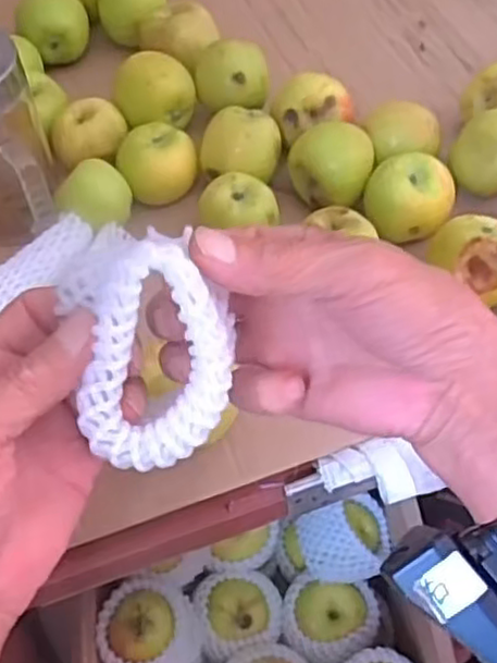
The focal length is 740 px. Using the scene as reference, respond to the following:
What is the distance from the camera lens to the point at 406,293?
0.282 m

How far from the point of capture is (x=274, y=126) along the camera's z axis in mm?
548

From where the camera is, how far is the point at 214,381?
0.864 ft

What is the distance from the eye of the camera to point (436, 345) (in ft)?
0.943

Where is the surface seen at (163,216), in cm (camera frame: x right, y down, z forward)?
(-6.7, -9.0, 58.7)

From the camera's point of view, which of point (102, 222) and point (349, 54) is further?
point (349, 54)

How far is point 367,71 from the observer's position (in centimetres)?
66.9

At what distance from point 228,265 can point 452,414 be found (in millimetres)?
108

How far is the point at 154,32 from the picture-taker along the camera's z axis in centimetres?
63.0

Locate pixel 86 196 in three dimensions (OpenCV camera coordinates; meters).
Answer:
(-0.113, -0.094, 0.518)

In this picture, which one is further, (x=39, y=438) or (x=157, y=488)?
(x=157, y=488)

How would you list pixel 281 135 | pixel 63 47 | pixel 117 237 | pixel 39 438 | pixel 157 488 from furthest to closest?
1. pixel 63 47
2. pixel 281 135
3. pixel 117 237
4. pixel 157 488
5. pixel 39 438

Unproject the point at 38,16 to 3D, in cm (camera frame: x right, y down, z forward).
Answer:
(-18.1, -26.9, 64.3)

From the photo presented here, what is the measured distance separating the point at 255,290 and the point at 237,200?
0.806 ft

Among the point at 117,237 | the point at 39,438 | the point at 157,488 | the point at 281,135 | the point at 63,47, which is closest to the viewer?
the point at 39,438

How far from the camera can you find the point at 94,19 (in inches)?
26.96

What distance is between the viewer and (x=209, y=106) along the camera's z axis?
0.599 meters

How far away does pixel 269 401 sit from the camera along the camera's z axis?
0.312 m

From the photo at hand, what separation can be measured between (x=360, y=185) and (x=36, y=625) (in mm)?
580

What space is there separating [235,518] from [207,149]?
0.901ft

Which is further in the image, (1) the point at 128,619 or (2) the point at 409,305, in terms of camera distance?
(1) the point at 128,619

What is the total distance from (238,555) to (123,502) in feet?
0.761

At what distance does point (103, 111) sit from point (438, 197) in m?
0.262
